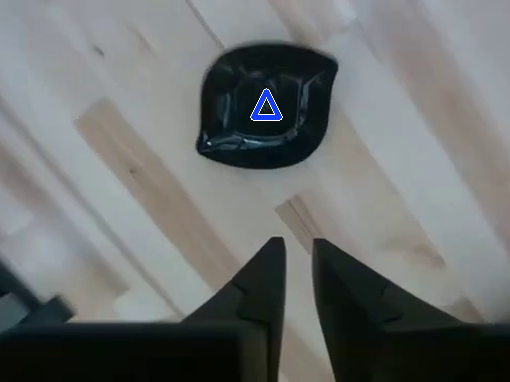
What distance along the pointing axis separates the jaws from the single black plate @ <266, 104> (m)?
about 0.158 m

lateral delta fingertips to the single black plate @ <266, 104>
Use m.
0.011 m left

